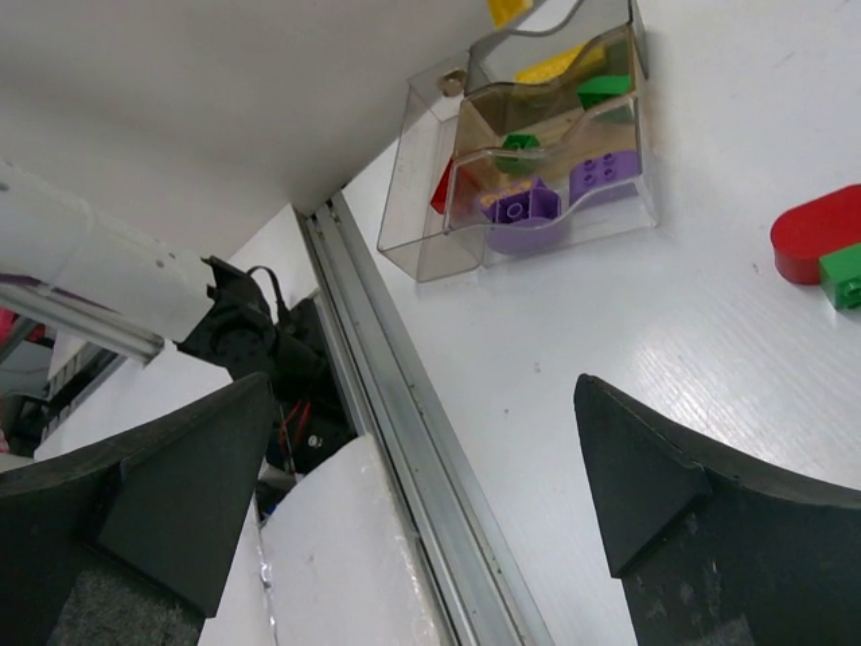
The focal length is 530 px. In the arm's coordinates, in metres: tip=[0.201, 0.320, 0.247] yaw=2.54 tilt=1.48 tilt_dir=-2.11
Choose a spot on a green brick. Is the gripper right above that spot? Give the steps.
Green brick: pixel (841, 265)
Where the gripper would land: (647, 537)
Offset right in the image ≈ 0.139 m
Offset up in the image ≈ 0.117 m
Image right, in the arm's axes = (cos(yaw), sin(yaw)) = (cos(2.54), sin(2.54)) = (-0.824, 0.566)
Image up, in the arm's axes = (-sin(yaw), cos(yaw)) = (-0.566, -0.824)
Move = offset right × image right + offset up × image up = 0.139 × (-0.824, 0.566) + 0.117 × (-0.566, -0.824) = (-0.181, -0.018) m
Target = tip + move = (0.201, 0.320) + (-0.181, -0.018) = (0.020, 0.302) m
Length of the move = √((-0.181)² + (-0.018)²) = 0.182 m
Lined up (within 0.02 m)? 0.182 ≥ 0.02, so no
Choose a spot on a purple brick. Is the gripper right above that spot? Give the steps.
Purple brick: pixel (614, 167)
Where the gripper would land: (647, 537)
Offset right in the image ≈ 0.038 m, after correcting for the viewing angle (in raw pixels, the point is left of the landing spot)
Offset up in the image ≈ 0.266 m
Image right, in the arm's axes = (cos(yaw), sin(yaw)) = (cos(2.54), sin(2.54)) = (-0.824, 0.566)
Image up, in the arm's axes = (-sin(yaw), cos(yaw)) = (-0.566, -0.824)
Move = offset right × image right + offset up × image up = 0.038 × (-0.824, 0.566) + 0.266 × (-0.566, -0.824) = (-0.182, -0.198) m
Target = tip + move = (0.201, 0.320) + (-0.182, -0.198) = (0.019, 0.122) m
Length of the move = √((-0.182)² + (-0.198)²) = 0.269 m
Lined up (within 0.02 m)? 0.269 ≥ 0.02, so no
